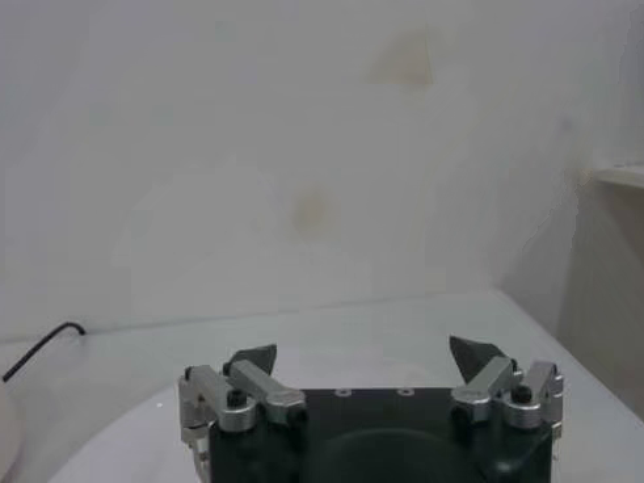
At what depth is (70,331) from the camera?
640 millimetres

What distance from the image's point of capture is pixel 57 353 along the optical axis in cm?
59.4

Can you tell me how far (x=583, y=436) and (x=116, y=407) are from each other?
431 mm

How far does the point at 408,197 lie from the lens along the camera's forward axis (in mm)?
598

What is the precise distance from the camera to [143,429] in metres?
0.37

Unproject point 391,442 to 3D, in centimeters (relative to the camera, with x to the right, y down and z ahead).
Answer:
(2.1, 6.0, 12.7)

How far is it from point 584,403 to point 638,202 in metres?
0.40

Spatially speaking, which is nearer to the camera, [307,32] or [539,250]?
[307,32]

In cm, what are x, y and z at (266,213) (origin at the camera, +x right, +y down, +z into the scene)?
(-7.5, -3.9, 60.1)

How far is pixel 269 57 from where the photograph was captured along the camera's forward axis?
55.2 cm

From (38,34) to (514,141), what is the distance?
62.2 centimetres

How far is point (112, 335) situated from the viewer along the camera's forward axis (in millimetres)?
627

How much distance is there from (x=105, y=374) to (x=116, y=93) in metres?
0.35

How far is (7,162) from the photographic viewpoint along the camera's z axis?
0.59 meters

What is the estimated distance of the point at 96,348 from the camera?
590 mm

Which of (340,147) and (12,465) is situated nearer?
(12,465)

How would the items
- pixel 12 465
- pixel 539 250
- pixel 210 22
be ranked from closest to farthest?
pixel 12 465
pixel 210 22
pixel 539 250

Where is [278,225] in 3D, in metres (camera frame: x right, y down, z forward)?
(-0.059, -0.023, 0.605)

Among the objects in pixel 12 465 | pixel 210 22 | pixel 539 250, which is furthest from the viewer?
pixel 539 250

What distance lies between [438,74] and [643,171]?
278mm

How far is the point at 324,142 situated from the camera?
57.8cm

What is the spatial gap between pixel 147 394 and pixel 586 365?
646 millimetres
